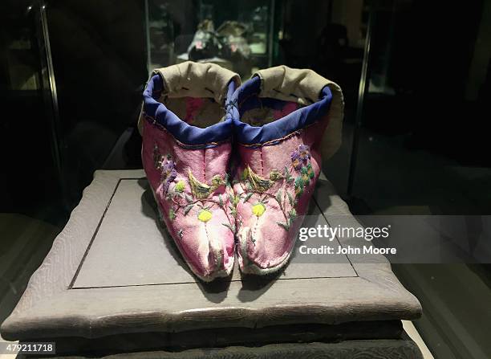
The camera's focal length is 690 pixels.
width (the pink embroidered shoe @ (192, 161)) (cm) = 5.2
the pair of pink shoes @ (259, 152) width, estimated (cm) = 12.8
the pink embroidered shoe @ (192, 161) maximum length (cm) = 13.3
